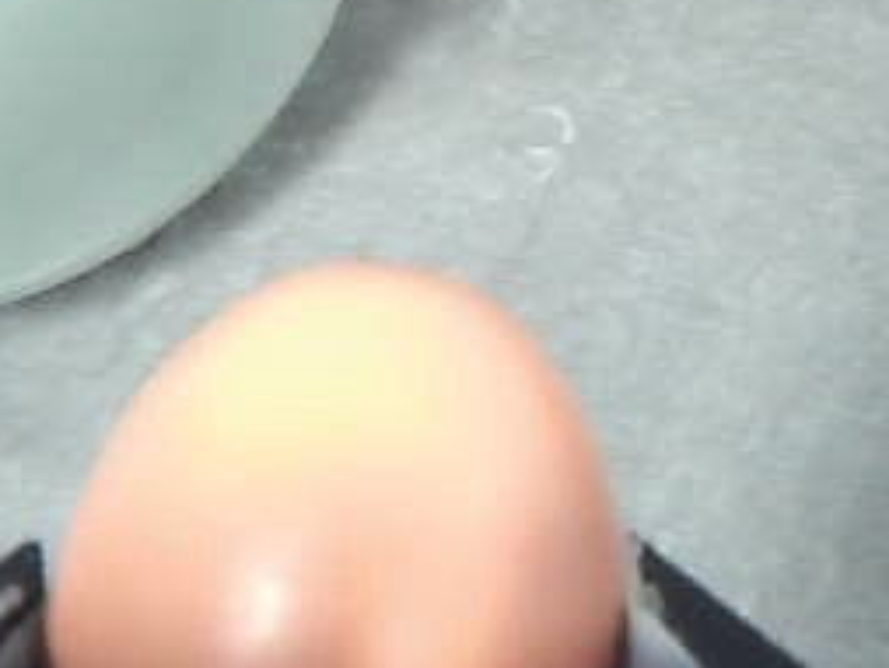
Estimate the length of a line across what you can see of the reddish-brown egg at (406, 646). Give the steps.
Actual size ≈ 4.0 cm
Edge pixels: (49, 636), (613, 652)
Apparent size = √((613 − 49)² + (652 − 636)²) = 564 px
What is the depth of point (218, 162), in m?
0.374
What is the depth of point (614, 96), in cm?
40.8
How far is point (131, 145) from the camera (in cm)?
34.5
